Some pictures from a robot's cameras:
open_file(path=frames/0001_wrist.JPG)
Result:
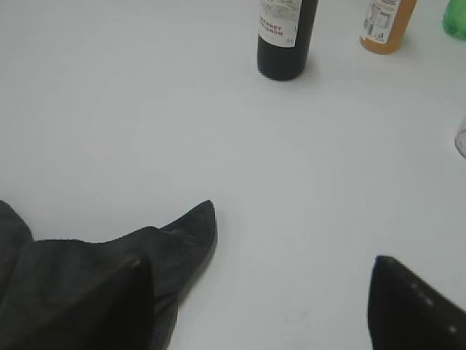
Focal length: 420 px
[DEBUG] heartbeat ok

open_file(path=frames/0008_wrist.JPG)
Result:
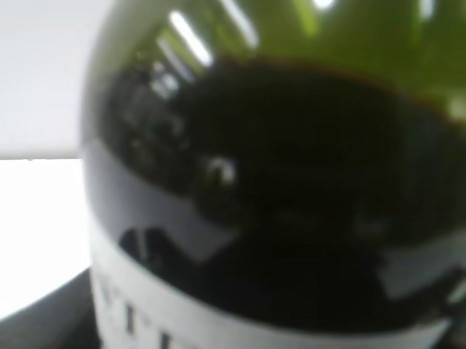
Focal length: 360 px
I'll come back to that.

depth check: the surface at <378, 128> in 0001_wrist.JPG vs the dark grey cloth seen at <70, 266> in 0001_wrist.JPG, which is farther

Measured from the camera, the farther of the surface at <378, 128> in 0001_wrist.JPG and the dark grey cloth seen at <70, 266> in 0001_wrist.JPG is the surface at <378, 128> in 0001_wrist.JPG.

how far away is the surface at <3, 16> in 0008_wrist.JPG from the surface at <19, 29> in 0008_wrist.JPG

Measured in 3D, the distance from the surface at <19, 29> in 0008_wrist.JPG to the surface at <3, 16> in 0008_wrist.JPG is 0.4 inches.

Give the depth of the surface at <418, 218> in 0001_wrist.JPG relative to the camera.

Along the camera's viewing axis, the surface at <418, 218> in 0001_wrist.JPG is 14.4 inches out.

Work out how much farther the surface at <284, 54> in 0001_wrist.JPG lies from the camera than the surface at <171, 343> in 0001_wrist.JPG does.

The depth gap between the surface at <171, 343> in 0001_wrist.JPG and the farther surface at <284, 54> in 0001_wrist.JPG is 6.2 inches.

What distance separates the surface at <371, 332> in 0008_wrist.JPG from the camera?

The surface at <371, 332> in 0008_wrist.JPG has a depth from the camera of 3.7 inches.

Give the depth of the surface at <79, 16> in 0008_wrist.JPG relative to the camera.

From the lens, the surface at <79, 16> in 0008_wrist.JPG is about 9.4 inches away.

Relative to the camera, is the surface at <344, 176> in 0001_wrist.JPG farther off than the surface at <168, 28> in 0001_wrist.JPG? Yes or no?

no

